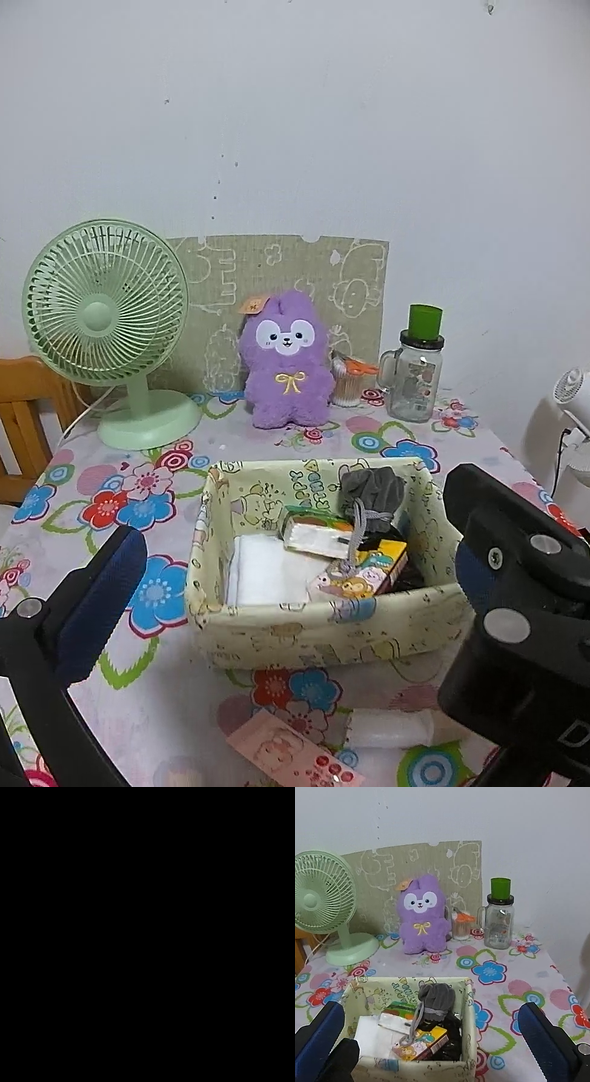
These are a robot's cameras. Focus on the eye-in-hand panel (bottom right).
Q1. How wide is the purple plush bunny @ (420,915) from the gripper's point of view? [mm] No need to be exact. Format: JSON
A1. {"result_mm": 125}

Q2. which of the purple plush bunny @ (420,915) and the grey knit glove @ (438,1000) does the camera see from farther away
Format: JSON
A2. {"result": "purple plush bunny"}

Q3. How far apart, point to point, are the purple plush bunny @ (420,915) and the grey knit glove @ (438,1000)? [mm] No need to be exact. Format: JSON
A3. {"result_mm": 302}

